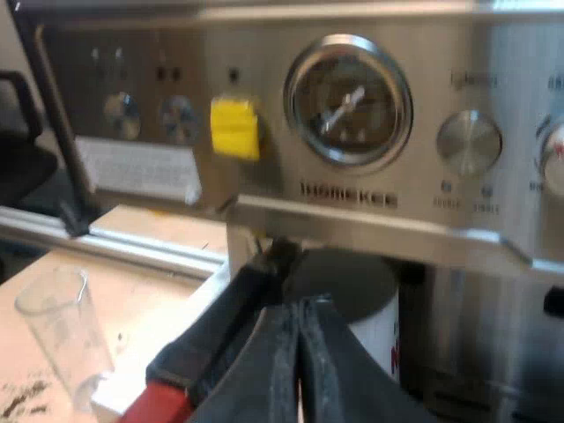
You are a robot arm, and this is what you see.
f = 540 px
- How far from the camera would you say the round pressure gauge seen at <348, 101> is? (Unit: inches) A rough figure will do. Reply in plain English.
- From the lens, the round pressure gauge seen at <348, 101> is about 8 inches away.
- Could you estimate how much farther the point at <74, 405> is from the camera than the point at <201, 389>? (Unit: inches) A rough figure will do. Reply in plain English.
- The camera's distance to the point at <74, 405> is greater than its distance to the point at <201, 389> by 10 inches.
- How far from the camera would you say the point at <89, 275> is? (Unit: inches) A rough figure will do. Reply in plain English.
- The picture puts the point at <89, 275> at a depth of 25 inches.
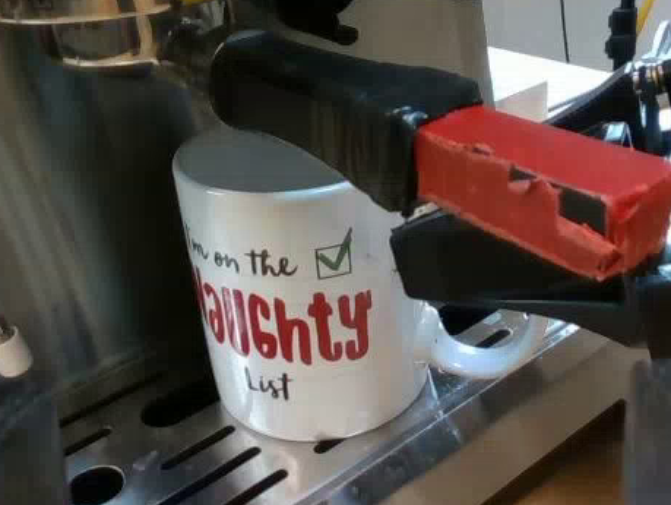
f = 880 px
- How far from the camera would you say the drip tray seen at <177, 482> is? (Unit: inches) A rough figure will do. Reply in plain English.
- From the lens, the drip tray seen at <177, 482> is about 12 inches away.
- How far from the camera would you say the point at <0, 299> is? (Unit: inches) A rough figure will do. Reply in plain English.
- The picture puts the point at <0, 299> at a depth of 12 inches.
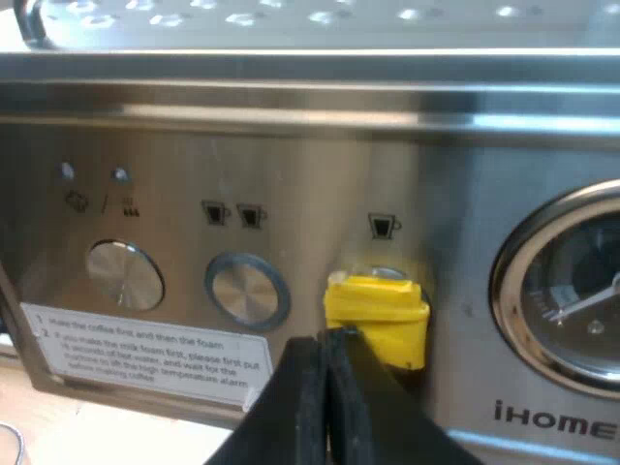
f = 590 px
- How far from the camera would you say the point at <3, 406> is? (Unit: inches) A rough figure will do. Reply in plain English.
- From the lens, the point at <3, 406> is about 19 inches away.
- How far from the camera would you say the point at <30, 449> is? (Unit: inches) A rough figure will do. Reply in plain English.
- The picture puts the point at <30, 449> at a depth of 18 inches.
